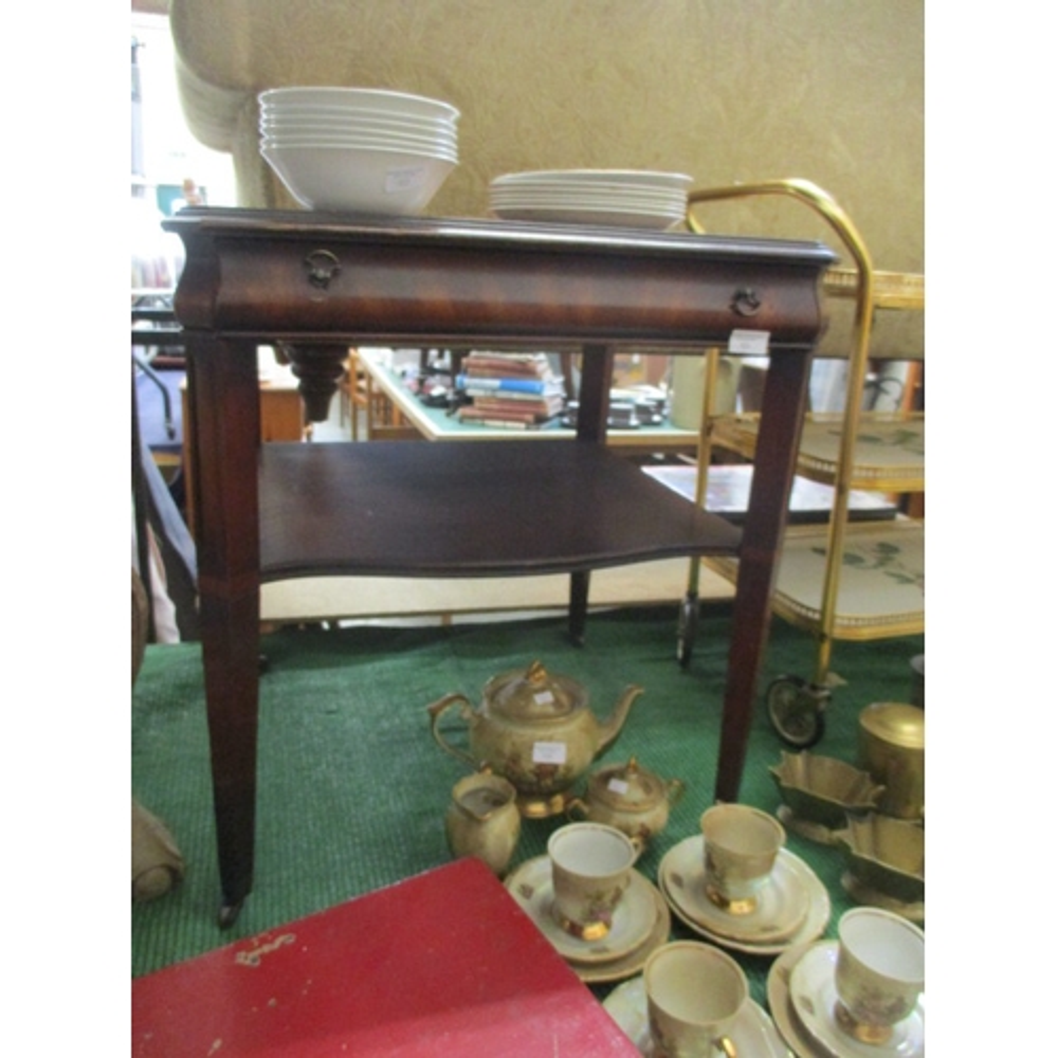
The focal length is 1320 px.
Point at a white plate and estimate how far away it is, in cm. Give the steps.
Location: (597, 178)
Opposite edges: (494, 178), (692, 178)
Span in pixels = 692 − 494 = 198 px
Real span ≈ 17.4 cm
Distance from the camera = focal length × real span / span in pixels = 1320 × 17.4 / 198 = 116.0 cm
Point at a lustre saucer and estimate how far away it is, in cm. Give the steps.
Location: (800, 936)
Opposite edges: (688, 927), (828, 910)
Span in pixels = √((828 − 688)² + (927 − 910)²) = 141 px
Real span ≈ 12.2 cm
Distance from the camera = focal length × real span / span in pixels = 1320 × 12.2 / 141 = 114.2 cm
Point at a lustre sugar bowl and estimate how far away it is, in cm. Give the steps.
Location: (627, 800)
Opposite edges: (570, 800), (678, 800)
Span in pixels = 678 − 570 = 108 px
Real span ≈ 9.9 cm
Distance from the camera = focal length × real span / span in pixels = 1320 × 9.9 / 108 = 121.0 cm
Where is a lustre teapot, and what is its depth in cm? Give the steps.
Location: (534, 733)
Opposite edges: (430, 726), (616, 737)
Span in pixels = √((616 − 430)² + (737 − 726)²) = 186 px
Real span ≈ 17.5 cm
Distance from the camera = focal length × real span / span in pixels = 1320 × 17.5 / 186 = 124.2 cm
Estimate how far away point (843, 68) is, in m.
1.606
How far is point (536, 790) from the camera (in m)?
1.258
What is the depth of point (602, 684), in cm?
160.3
